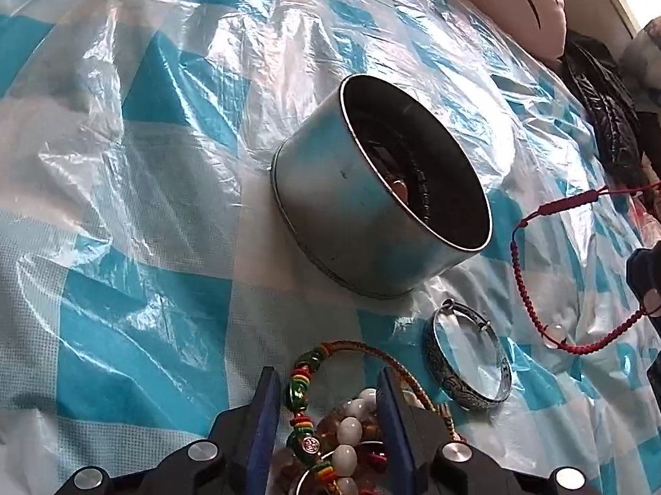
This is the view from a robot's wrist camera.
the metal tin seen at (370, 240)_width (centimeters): 8.3
